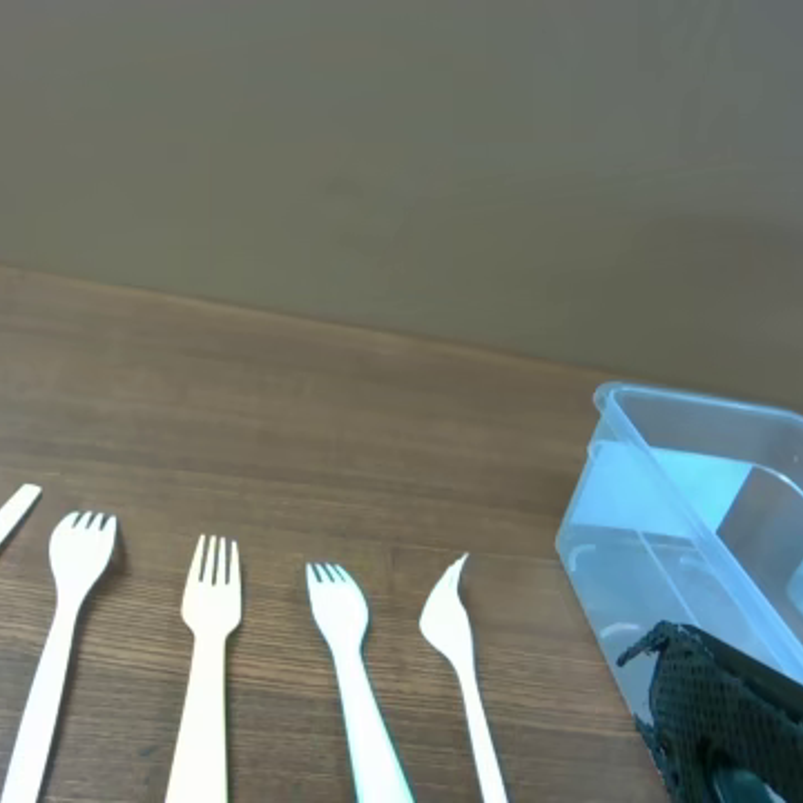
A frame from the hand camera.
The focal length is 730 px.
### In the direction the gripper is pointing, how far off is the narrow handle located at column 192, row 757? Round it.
11 centimetres

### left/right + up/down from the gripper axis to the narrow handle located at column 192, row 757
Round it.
Left by 4 centimetres and down by 16 centimetres

